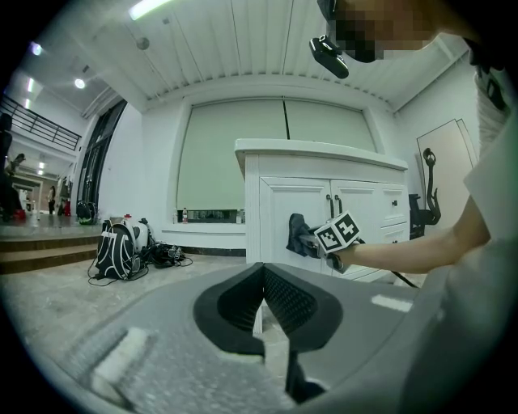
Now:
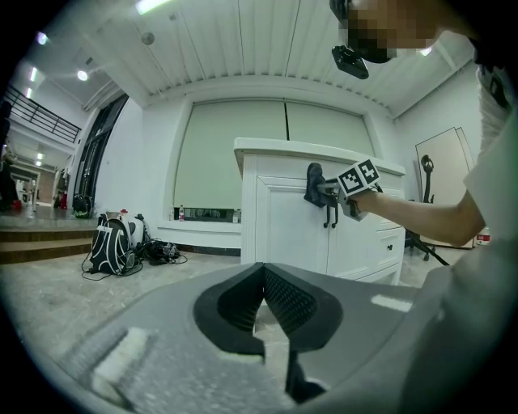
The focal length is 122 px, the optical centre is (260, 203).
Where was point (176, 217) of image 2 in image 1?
[179, 220]
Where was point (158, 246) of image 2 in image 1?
[163, 249]
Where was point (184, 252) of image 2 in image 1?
[189, 254]
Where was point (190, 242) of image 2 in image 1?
[195, 245]
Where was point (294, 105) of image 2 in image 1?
[293, 103]
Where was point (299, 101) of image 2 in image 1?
[298, 98]
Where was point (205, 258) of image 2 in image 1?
[210, 259]
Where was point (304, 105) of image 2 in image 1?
[303, 102]
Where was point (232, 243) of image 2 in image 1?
[237, 244]
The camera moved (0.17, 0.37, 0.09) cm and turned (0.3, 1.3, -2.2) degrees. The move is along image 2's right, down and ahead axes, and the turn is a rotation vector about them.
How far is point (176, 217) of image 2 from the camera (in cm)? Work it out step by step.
In image 1: (179, 220)
Lens distortion: too large to triangulate
Estimated depth ≈ 152.3 cm
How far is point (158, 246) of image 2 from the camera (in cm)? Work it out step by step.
In image 1: (163, 249)
Lens distortion: too large to triangulate
Estimated depth ≈ 97.8 cm
